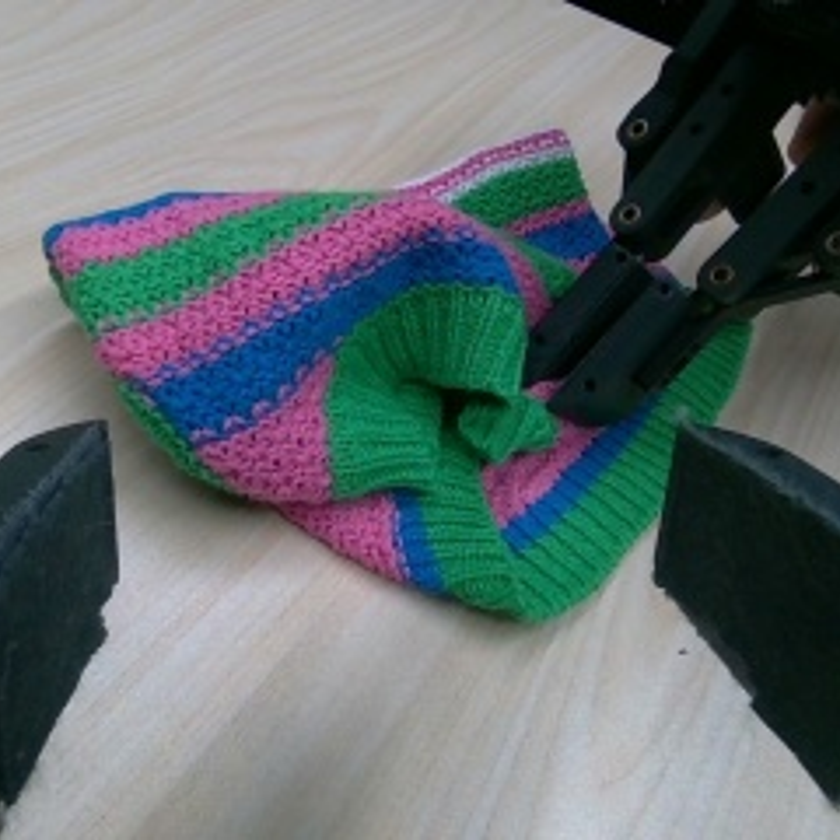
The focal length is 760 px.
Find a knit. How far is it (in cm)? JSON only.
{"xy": [316, 330], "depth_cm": 16.2}
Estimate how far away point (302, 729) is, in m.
0.142
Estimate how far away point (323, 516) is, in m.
0.167
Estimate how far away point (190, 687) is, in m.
0.143
